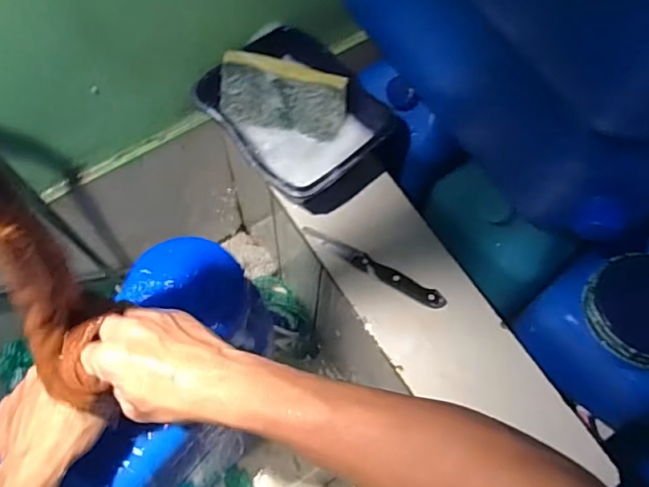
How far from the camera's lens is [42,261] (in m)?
0.318

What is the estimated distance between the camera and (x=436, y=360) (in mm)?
598

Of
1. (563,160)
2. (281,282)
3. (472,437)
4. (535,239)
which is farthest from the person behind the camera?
(281,282)

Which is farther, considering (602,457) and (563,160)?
(602,457)

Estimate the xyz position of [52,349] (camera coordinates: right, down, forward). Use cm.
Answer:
(-20.1, 7.8, 39.3)

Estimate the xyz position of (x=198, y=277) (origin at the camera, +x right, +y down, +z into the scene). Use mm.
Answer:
(-129, 34, 546)

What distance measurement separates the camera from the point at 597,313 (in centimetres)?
52.6

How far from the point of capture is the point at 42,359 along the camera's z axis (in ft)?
1.290

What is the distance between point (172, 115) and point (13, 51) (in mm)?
225

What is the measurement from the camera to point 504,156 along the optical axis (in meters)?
0.545

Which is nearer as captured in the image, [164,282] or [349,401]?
[349,401]

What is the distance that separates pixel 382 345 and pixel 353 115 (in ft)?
0.913

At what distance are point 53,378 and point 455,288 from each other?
16.75 inches

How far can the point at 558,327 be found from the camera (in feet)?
1.878

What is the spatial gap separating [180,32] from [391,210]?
12.57 inches

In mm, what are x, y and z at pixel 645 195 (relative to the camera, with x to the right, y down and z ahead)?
(272, -41, 466)

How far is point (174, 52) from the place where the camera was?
2.014 feet

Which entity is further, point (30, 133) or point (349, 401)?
point (30, 133)

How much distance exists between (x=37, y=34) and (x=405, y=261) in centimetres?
44.9

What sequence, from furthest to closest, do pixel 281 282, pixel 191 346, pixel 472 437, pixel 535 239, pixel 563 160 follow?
pixel 281 282, pixel 535 239, pixel 563 160, pixel 191 346, pixel 472 437

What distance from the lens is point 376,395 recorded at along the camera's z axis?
1.097 feet

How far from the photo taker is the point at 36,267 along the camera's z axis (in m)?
0.317
